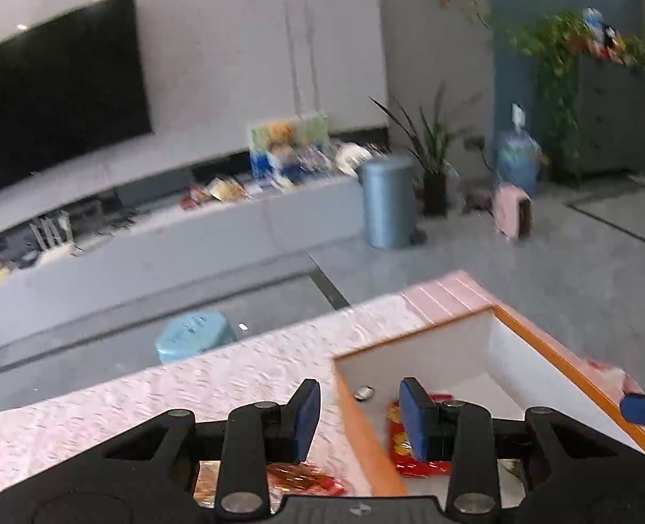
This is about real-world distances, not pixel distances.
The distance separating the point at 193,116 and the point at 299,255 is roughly 33.1 in.
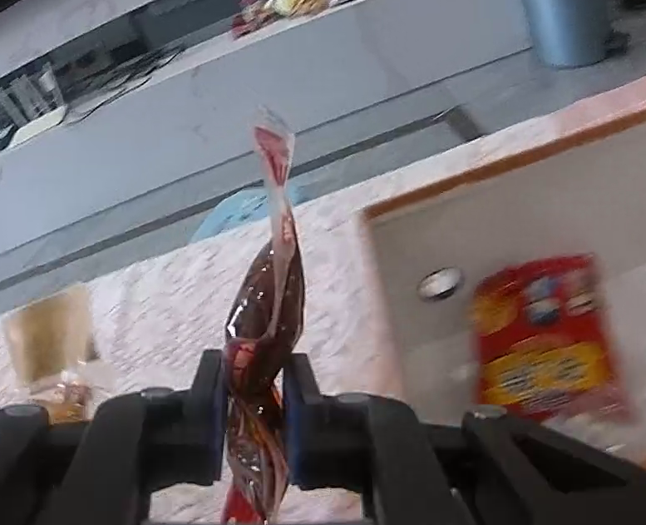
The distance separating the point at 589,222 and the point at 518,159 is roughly 2.8 in.
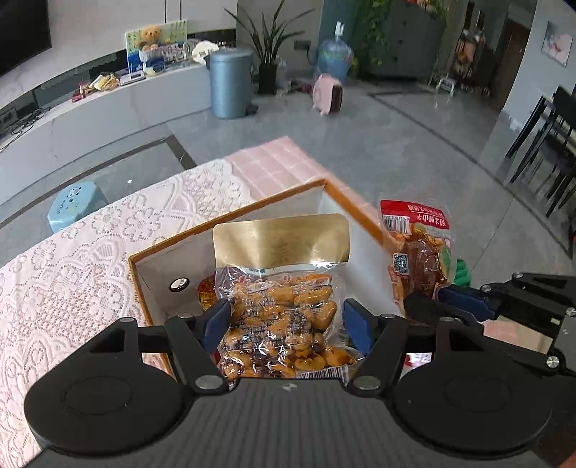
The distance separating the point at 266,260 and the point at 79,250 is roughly 13.3 in.
